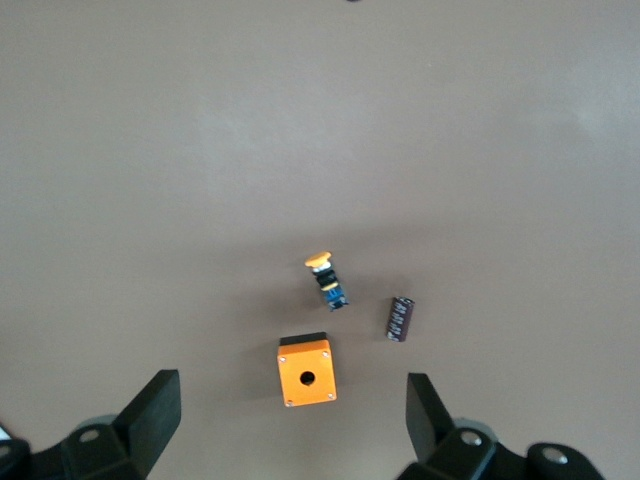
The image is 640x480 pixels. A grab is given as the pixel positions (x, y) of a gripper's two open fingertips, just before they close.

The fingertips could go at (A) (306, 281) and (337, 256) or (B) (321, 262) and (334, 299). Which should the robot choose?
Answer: A

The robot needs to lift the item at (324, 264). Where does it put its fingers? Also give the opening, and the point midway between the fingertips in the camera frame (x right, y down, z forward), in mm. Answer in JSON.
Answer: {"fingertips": [[312, 285], [342, 273]], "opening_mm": 48, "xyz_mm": [7, 55, 566]}

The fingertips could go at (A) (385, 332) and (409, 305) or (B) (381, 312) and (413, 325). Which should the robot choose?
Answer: B

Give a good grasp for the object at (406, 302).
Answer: [[383, 314], [413, 319]]

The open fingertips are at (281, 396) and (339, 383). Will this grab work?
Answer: Yes

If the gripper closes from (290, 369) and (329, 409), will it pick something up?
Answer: No

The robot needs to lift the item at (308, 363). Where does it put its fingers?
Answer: [[276, 372], [337, 363]]

